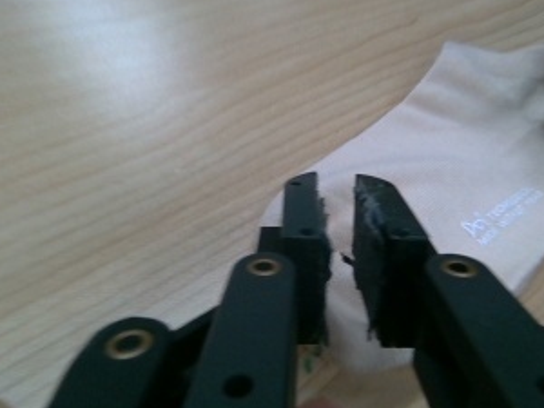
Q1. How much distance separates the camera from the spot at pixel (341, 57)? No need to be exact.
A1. 8 in

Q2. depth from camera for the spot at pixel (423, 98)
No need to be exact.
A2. 7 in

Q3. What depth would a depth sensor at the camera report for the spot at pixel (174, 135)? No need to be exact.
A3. 6 in

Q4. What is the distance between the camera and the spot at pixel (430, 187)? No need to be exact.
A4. 6 in

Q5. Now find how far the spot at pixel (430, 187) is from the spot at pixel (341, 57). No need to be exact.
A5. 3 in

